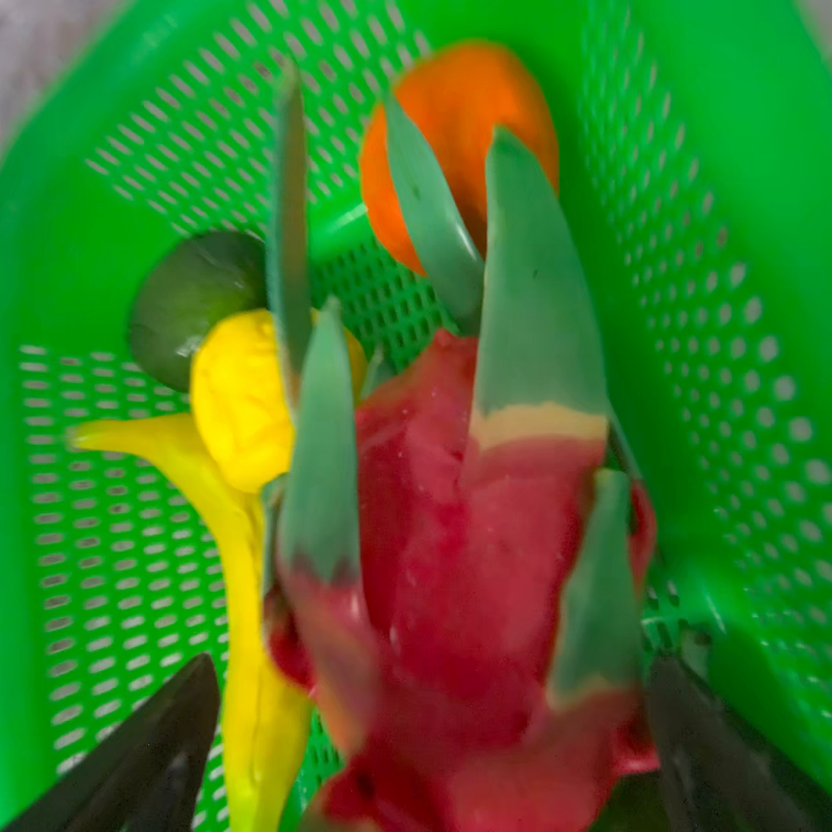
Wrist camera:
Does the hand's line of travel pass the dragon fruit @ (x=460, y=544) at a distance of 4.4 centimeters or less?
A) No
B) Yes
B) Yes
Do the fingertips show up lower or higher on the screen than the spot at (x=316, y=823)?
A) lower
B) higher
B) higher
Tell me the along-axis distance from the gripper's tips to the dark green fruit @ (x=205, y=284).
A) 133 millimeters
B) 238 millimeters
A) 133 millimeters
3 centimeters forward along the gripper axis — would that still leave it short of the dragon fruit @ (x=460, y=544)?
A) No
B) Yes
A) No
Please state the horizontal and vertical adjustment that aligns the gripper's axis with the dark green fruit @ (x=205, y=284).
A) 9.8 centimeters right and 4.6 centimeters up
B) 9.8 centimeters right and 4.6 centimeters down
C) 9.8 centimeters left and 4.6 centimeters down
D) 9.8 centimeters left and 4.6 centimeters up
D) 9.8 centimeters left and 4.6 centimeters up
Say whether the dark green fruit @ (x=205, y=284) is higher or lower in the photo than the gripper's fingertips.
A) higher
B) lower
A) higher
